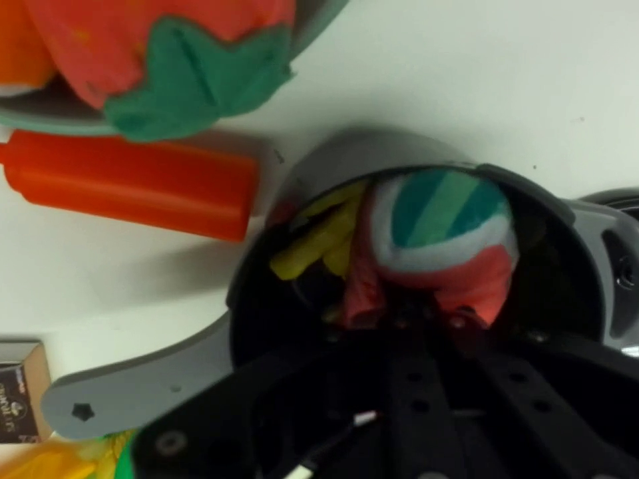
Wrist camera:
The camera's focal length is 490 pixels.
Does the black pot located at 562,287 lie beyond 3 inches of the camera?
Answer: Yes
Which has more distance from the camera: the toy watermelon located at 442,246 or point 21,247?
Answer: Point 21,247
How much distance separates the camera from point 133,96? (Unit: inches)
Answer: 3.4 inches
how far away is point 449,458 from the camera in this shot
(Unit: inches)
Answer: 2.9 inches
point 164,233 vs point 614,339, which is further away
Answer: Point 164,233
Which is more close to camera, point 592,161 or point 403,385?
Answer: Point 403,385
